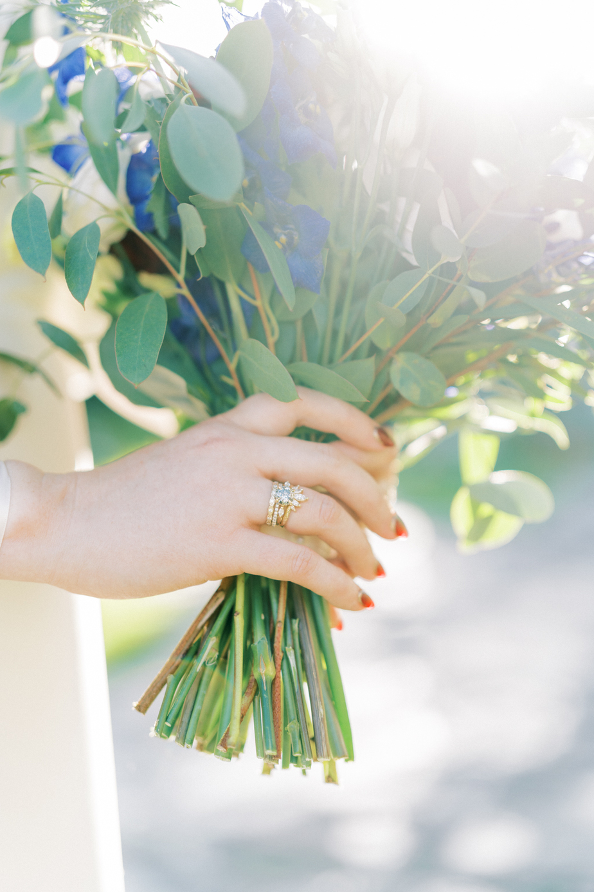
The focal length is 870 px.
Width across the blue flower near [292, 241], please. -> I'd say 1.6 in.
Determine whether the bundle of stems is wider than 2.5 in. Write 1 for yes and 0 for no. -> 1
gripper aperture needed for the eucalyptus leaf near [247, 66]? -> Looks like 0.9 in.
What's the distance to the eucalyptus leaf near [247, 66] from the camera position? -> Looks like 14.1 in.
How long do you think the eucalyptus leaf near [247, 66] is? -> I'd say 1.7 in.
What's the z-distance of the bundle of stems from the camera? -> Its depth is about 17.4 in.
